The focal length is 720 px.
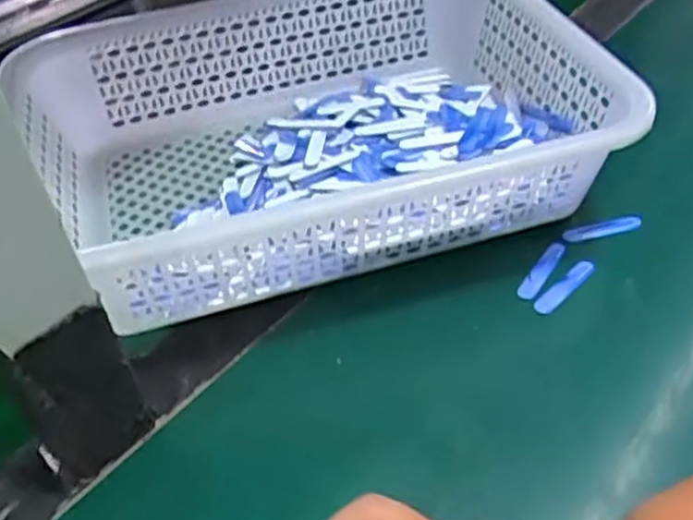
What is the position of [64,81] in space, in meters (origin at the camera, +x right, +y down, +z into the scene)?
(-0.196, -0.124, 0.513)

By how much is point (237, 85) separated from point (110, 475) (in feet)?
1.050

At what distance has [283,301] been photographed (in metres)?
0.413

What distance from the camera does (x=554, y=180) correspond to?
1.335ft

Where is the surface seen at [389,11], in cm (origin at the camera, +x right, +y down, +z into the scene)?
(3.4, -19.4, 56.4)

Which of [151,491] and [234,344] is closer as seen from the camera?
[151,491]

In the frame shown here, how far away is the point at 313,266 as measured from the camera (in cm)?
40.1

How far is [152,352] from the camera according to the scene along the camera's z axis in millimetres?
389

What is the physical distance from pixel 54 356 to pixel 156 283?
3.30 inches

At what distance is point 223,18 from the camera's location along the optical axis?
1.740 feet

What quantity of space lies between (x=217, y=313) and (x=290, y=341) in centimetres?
4.5

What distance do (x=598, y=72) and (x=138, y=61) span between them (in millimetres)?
322

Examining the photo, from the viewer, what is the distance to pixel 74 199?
477 mm

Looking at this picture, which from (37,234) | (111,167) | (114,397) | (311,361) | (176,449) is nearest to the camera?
(37,234)

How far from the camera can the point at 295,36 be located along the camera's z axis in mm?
552

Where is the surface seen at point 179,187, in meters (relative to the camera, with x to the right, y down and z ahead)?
(-0.116, -0.051, 0.507)

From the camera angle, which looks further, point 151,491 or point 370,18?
point 370,18

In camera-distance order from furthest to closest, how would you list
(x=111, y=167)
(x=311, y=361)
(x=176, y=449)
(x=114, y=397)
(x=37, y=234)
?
(x=111, y=167) > (x=311, y=361) > (x=176, y=449) > (x=114, y=397) > (x=37, y=234)

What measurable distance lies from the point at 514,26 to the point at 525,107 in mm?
61

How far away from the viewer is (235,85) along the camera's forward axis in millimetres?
558

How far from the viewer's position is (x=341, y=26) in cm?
55.8

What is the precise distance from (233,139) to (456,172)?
238 mm
